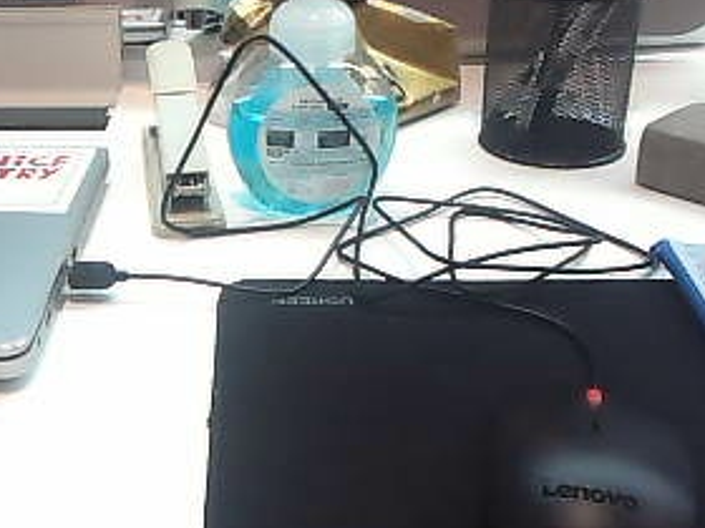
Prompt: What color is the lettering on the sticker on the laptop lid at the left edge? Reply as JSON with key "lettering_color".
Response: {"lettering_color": "red"}

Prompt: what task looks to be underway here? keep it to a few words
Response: unclear, just a desk scene

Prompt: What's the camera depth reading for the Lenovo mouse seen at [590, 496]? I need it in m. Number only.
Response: 0.347

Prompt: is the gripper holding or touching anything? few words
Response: no gripper visible in view

